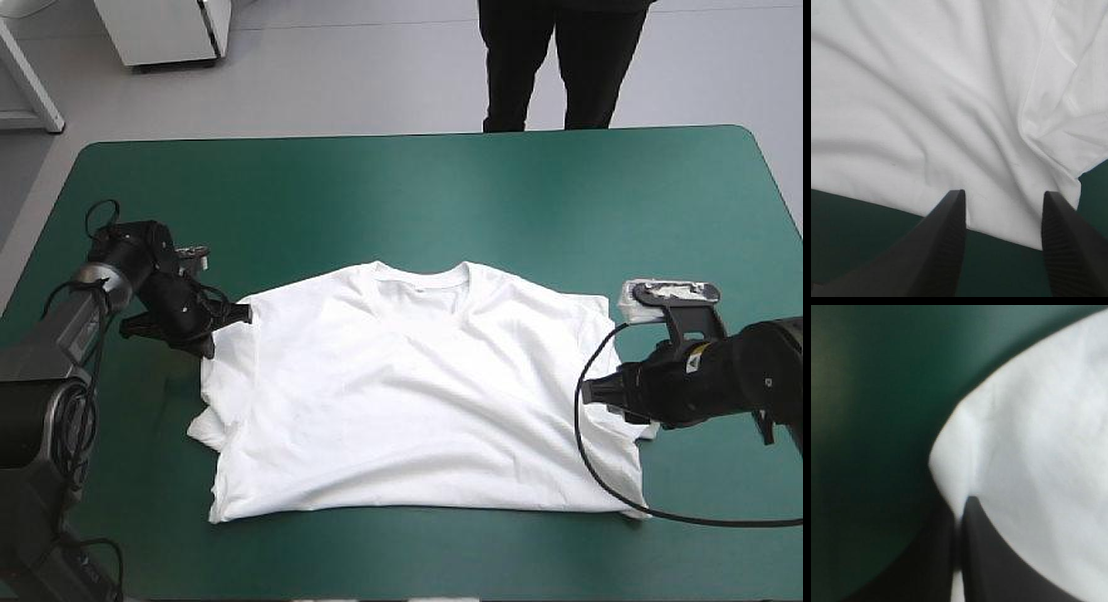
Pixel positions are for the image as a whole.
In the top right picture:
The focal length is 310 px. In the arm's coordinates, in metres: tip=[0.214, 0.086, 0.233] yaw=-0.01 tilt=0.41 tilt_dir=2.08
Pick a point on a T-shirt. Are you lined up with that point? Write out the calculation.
T-shirt: pixel (925, 102)
Where the gripper would land: (1033, 172)
Gap right in the image ~ -0.101 m
Gap up in the image ~ 0.056 m
Image right, in the arm's axes = (cos(yaw), sin(yaw)) = (cos(-0.01), sin(-0.01)) = (1.000, -0.010)
Image up, in the arm's axes = (-sin(yaw), cos(yaw)) = (0.010, 1.000)
Move = gap right * image right + gap up * image up = -0.101 * (1.000, -0.010) + 0.056 * (0.010, 1.000) = (-0.100, 0.057) m
New position = tip + move = (0.214, 0.086) + (-0.100, 0.057) = (0.114, 0.143) m
Distance to move = sqrt((-0.100)**2 + 0.057**2) = 0.115 m
Lined up (within 0.02 m)? 0.115 >= 0.02, so no
